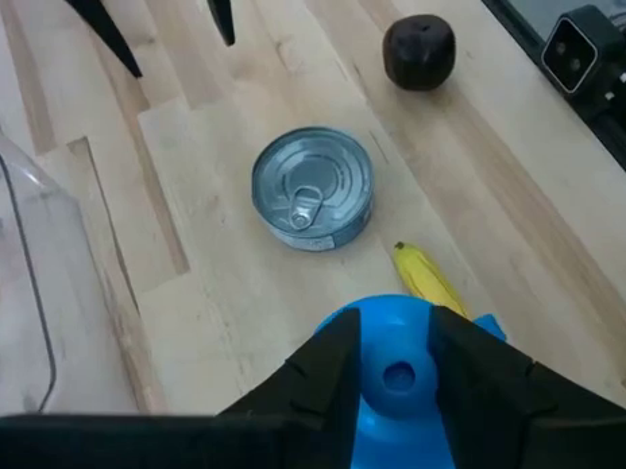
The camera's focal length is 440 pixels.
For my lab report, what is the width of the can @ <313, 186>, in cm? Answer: approx. 8.3cm
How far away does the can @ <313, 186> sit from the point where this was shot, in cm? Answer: approx. 29.9cm
